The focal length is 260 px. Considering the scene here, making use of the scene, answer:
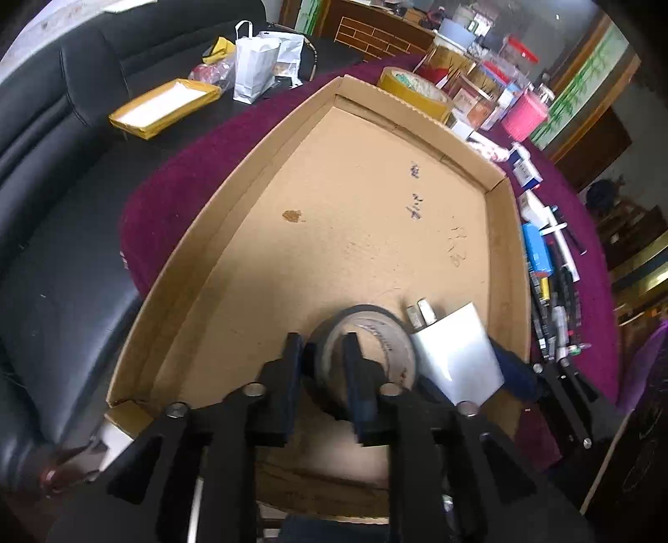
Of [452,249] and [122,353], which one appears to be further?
[452,249]

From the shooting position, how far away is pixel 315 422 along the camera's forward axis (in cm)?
11.4

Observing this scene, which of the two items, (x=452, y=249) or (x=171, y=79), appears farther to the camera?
(x=171, y=79)

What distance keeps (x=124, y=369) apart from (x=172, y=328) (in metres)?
0.04

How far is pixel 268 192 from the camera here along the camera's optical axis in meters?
0.16

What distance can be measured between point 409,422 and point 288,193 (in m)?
0.15

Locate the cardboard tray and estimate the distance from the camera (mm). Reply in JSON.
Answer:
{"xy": [355, 201], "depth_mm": 176}

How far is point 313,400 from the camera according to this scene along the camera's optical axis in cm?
11.4

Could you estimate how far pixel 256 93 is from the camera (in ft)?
2.26

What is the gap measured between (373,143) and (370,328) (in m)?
0.17

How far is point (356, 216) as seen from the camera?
6.69 inches

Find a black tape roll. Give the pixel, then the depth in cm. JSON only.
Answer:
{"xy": [368, 334], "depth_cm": 13.3}

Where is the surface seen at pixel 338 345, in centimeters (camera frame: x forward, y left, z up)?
(11.6, -0.8, -3.3)

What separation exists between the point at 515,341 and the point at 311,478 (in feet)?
0.51

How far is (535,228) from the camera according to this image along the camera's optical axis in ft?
0.77

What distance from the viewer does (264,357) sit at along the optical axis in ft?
0.39

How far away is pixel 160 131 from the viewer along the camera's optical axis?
53.0cm

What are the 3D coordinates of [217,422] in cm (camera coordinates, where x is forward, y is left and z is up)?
(6.4, 3.2, -4.5)

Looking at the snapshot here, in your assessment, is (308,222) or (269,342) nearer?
(269,342)
